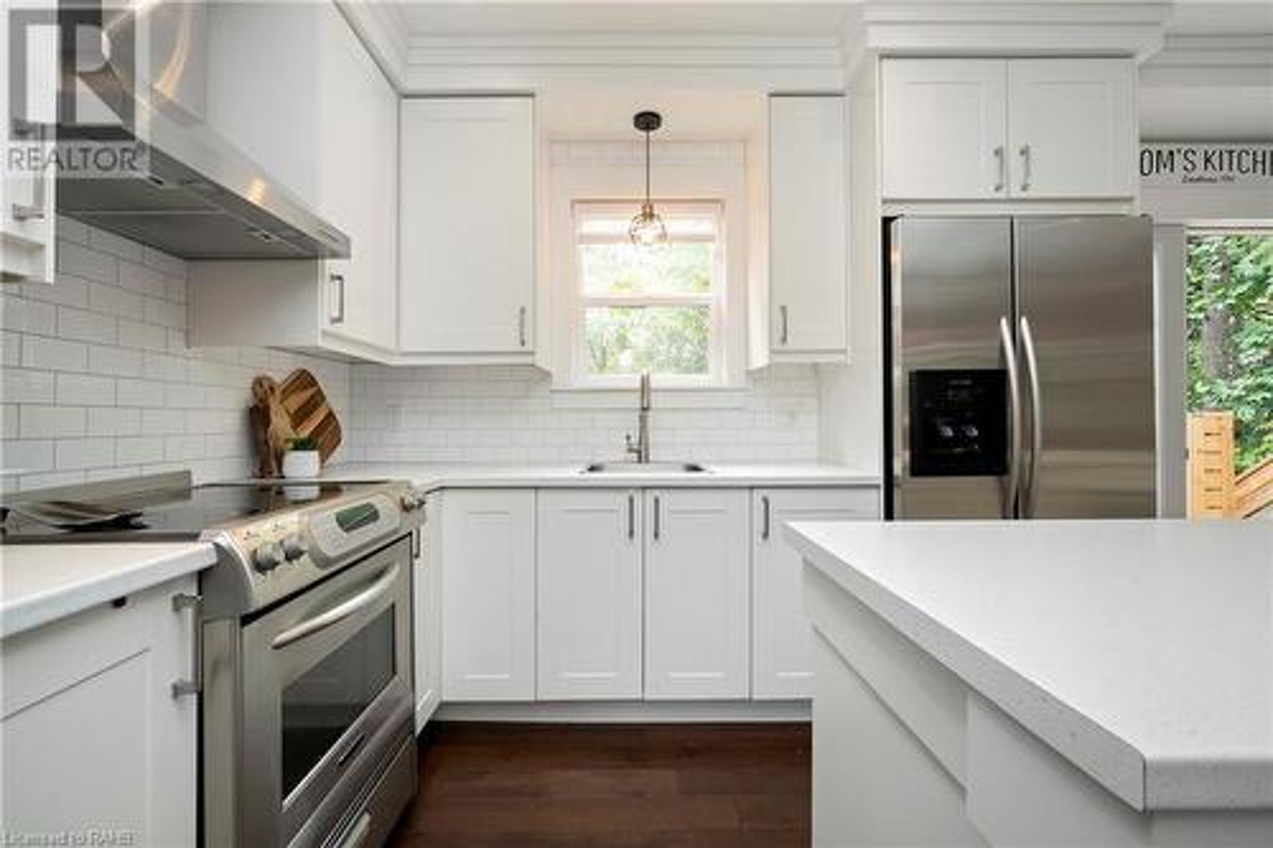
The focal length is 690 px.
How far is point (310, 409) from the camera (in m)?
2.656
